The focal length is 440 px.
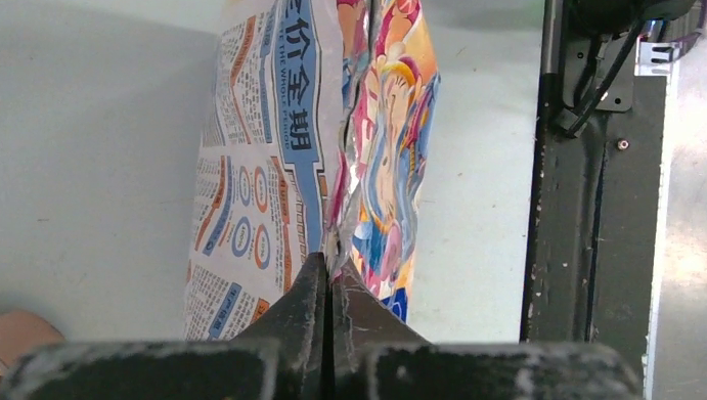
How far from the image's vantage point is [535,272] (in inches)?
16.98

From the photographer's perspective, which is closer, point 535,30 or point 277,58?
point 277,58

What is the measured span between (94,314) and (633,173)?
0.537m

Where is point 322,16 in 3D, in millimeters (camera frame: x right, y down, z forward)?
(-11, -63, 152)

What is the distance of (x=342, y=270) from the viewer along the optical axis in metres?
0.121

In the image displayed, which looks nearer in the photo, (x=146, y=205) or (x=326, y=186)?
(x=326, y=186)

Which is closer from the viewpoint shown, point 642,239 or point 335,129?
point 335,129

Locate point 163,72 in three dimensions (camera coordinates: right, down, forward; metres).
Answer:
(-0.180, -0.121, 0.410)

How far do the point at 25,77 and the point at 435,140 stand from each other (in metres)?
0.394

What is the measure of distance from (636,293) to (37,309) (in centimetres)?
57.8

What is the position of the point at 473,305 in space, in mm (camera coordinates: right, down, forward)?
(116, 102, 429)

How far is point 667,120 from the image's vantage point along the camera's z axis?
43.9 centimetres

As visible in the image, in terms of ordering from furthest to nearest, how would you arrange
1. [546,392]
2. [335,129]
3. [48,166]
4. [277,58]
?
[48,166], [277,58], [335,129], [546,392]

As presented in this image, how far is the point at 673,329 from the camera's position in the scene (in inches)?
17.28

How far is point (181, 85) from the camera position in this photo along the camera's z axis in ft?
1.347

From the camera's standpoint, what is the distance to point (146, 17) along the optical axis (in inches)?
16.09

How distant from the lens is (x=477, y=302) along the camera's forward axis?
43.0cm

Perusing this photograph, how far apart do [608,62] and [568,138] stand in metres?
0.079

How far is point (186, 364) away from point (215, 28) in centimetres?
43.5

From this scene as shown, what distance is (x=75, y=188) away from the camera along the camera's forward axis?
1.327 ft

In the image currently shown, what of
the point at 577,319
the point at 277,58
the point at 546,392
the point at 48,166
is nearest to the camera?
the point at 546,392

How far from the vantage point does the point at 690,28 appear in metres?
0.440

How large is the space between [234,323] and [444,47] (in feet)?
1.074
